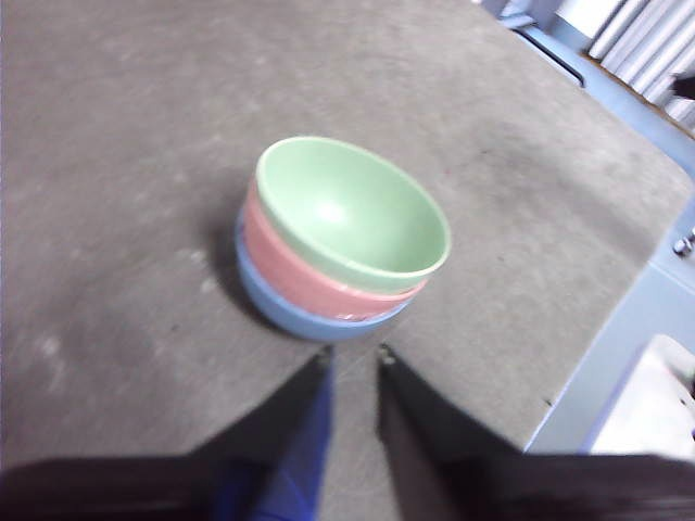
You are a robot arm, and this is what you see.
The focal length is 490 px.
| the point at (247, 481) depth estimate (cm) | 6.2 |
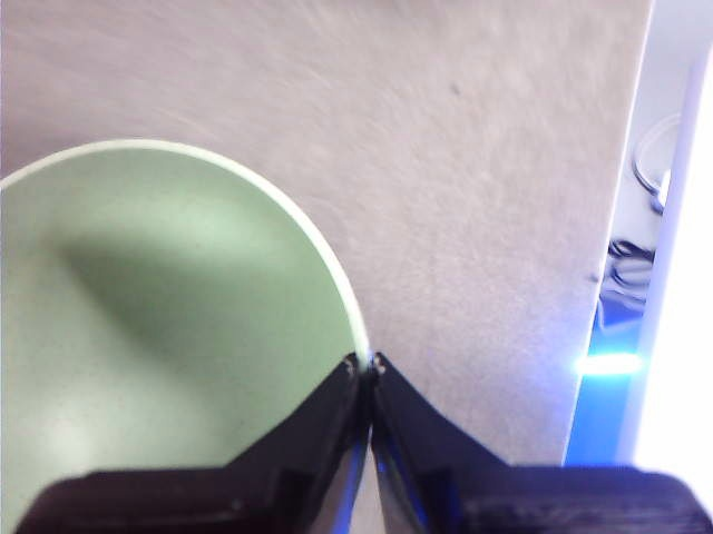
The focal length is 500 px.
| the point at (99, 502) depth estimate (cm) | 5.3 |
